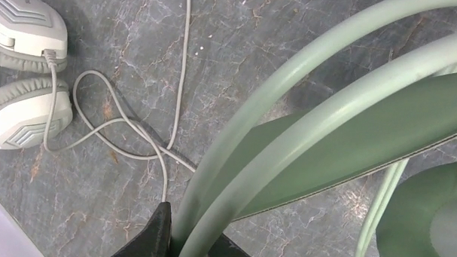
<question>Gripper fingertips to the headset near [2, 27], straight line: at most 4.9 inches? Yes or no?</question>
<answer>no</answer>
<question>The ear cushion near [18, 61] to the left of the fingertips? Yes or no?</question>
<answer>yes</answer>
